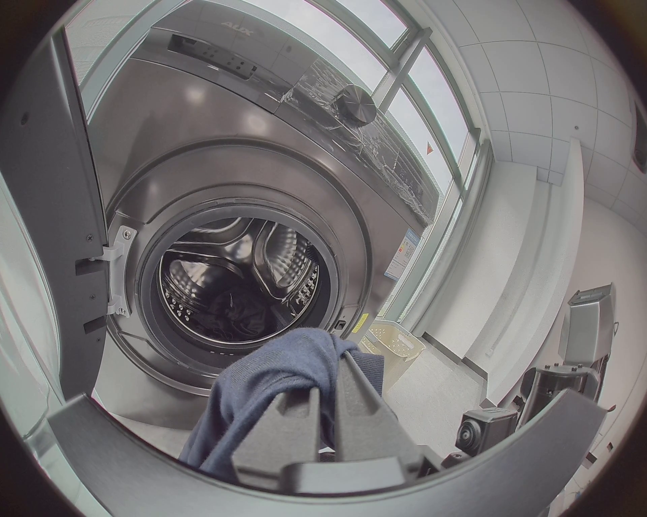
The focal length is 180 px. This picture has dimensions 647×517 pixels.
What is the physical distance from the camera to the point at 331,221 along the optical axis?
0.846 ft

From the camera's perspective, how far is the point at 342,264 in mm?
296

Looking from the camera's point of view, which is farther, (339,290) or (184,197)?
(339,290)

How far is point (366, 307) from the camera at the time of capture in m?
0.362

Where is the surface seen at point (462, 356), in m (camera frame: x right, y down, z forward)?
(1.686, 1.210, 1.594)

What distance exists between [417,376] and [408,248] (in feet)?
4.345

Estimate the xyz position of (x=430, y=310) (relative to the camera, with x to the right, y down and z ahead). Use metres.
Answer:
(1.293, 0.639, 1.871)

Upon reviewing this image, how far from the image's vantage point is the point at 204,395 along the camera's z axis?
248 mm

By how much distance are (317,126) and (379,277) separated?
28.5cm

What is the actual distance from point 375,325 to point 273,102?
946mm

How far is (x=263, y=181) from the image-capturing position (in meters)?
0.195

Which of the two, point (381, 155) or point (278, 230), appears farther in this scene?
point (278, 230)

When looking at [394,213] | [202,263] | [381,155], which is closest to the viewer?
[381,155]

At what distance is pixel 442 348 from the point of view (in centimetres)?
180.1

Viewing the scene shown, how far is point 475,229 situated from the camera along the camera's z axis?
1.794 m

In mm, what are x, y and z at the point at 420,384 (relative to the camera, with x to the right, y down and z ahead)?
(707, 931, 1007)

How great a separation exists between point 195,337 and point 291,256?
361mm

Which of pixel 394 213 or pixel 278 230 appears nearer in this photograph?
pixel 394 213

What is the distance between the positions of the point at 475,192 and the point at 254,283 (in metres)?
2.621

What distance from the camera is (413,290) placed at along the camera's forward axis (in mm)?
1843

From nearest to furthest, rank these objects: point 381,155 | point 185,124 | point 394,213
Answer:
point 185,124 → point 381,155 → point 394,213

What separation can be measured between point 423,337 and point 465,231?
58.59 inches

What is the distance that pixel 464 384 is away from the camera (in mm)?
1186
